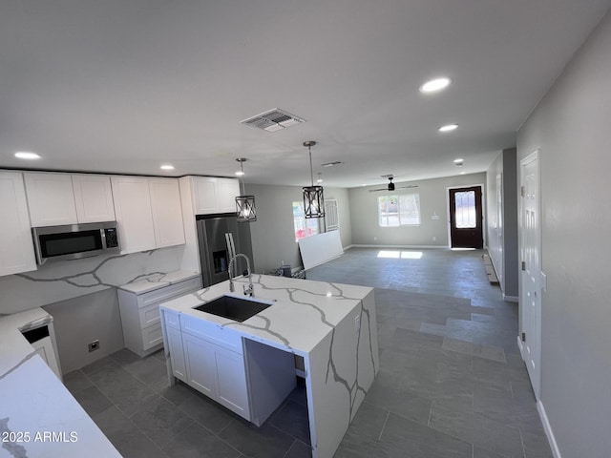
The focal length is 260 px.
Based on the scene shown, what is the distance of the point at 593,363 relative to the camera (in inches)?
47.2

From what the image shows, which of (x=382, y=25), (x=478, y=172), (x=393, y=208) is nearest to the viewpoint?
(x=382, y=25)

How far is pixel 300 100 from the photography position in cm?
155

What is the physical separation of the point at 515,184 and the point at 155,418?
17.2 feet

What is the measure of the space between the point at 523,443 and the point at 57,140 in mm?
4035

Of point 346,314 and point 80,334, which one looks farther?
point 80,334

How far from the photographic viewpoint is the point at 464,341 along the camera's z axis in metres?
3.12

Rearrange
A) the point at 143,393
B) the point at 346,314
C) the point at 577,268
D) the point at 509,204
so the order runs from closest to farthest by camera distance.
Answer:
1. the point at 577,268
2. the point at 346,314
3. the point at 143,393
4. the point at 509,204

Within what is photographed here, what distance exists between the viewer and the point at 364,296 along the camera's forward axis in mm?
2467

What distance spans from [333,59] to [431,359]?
10.00 feet

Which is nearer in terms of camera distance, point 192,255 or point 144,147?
point 144,147

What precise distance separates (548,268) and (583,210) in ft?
2.44

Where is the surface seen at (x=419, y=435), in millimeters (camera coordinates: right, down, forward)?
(863, 1563, 1938)

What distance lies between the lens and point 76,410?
125cm

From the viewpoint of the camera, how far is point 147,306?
132 inches

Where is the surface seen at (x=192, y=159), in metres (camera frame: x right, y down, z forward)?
(-1.28, -0.78, 2.89)

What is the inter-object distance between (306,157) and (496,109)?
6.39 ft

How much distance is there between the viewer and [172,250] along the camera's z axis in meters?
4.20

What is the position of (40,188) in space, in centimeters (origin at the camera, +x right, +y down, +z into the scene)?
(-282, -43, 273)

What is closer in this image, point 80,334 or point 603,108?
point 603,108

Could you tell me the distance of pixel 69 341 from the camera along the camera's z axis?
10.4 feet

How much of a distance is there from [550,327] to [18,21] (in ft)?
10.1

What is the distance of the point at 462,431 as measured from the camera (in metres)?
1.94
